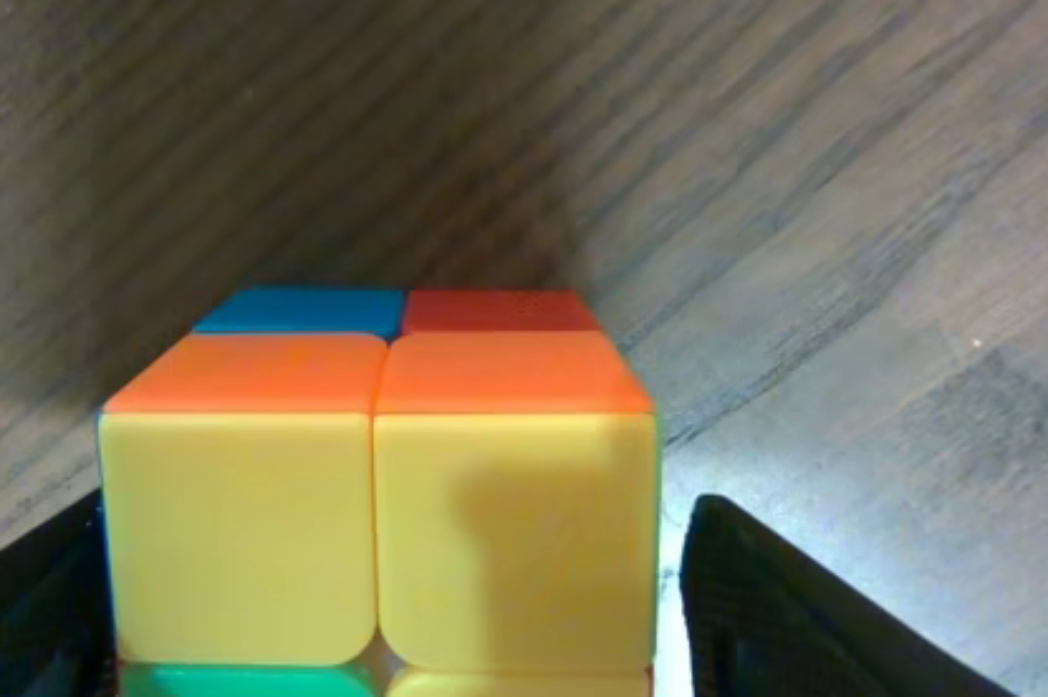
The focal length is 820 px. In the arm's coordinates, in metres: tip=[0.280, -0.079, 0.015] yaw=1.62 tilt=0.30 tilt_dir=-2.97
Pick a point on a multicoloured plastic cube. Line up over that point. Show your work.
Multicoloured plastic cube: at (251, 486)
Spot straight below the gripper: (405, 557)
Offset right in the picture ~ -0.013 m
Offset up in the picture ~ 0.017 m
Picture right, in the arm's axes = (cos(yaw), sin(yaw)) = (cos(1.62), sin(1.62)) = (-0.049, 0.999)
Picture up, in the arm's axes = (-sin(yaw), cos(yaw)) = (-0.999, -0.049)
Move = offset right * picture right + offset up * picture up = -0.013 * (-0.049, 0.999) + 0.017 * (-0.999, -0.049) = (-0.016, -0.014) m
Goal = tip + move = (0.280, -0.079) + (-0.016, -0.014) = (0.264, -0.093) m
Length of the move = sqrt((-0.016)**2 + (-0.014)**2) = 0.021 m
Lined up before moving (within 0.02 m)? 0.021 >= 0.02, so no
